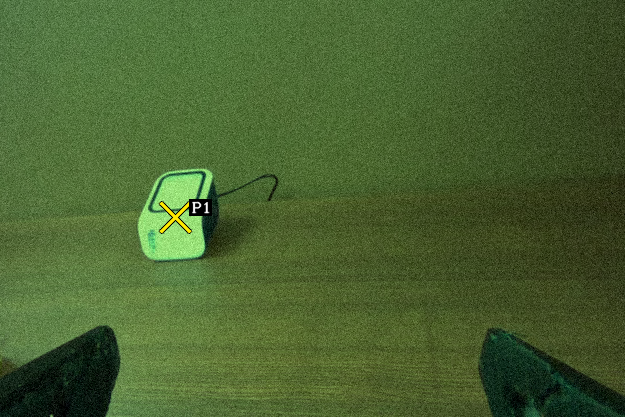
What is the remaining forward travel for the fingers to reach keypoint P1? 368 mm
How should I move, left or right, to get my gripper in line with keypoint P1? left
